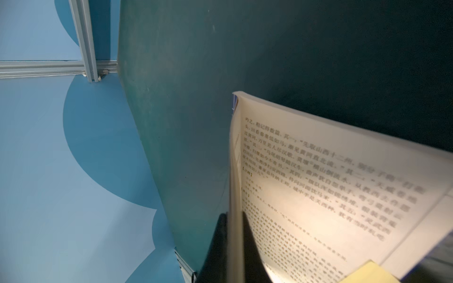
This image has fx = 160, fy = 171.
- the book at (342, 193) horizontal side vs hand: Right.
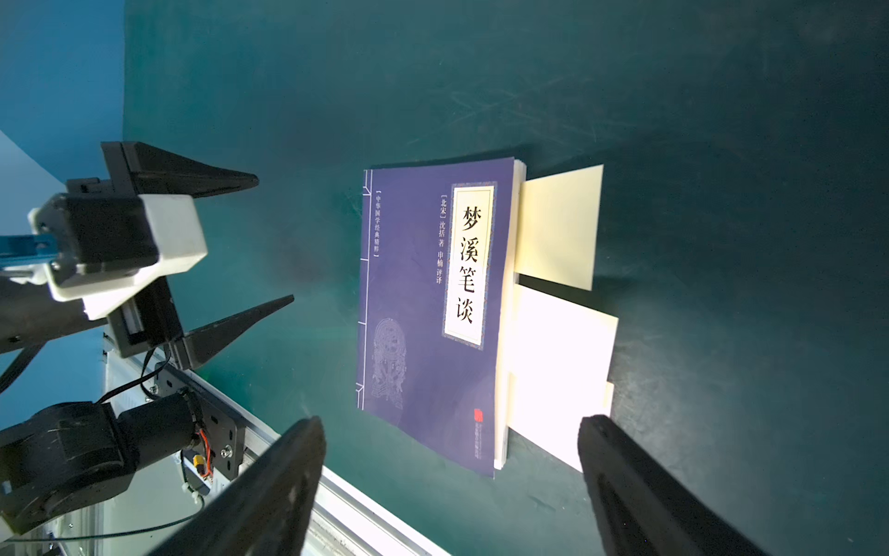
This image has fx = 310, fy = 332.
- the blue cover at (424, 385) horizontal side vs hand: Left.
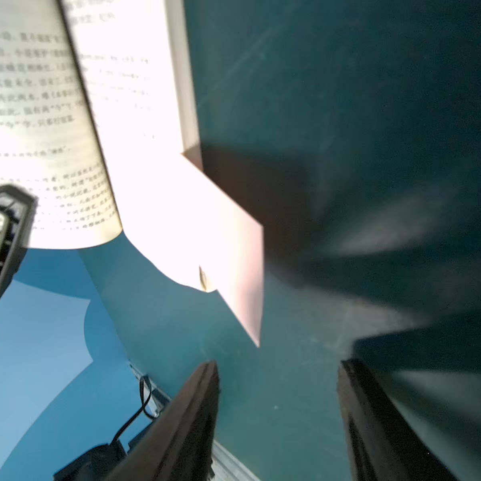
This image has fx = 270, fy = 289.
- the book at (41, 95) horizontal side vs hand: Left.
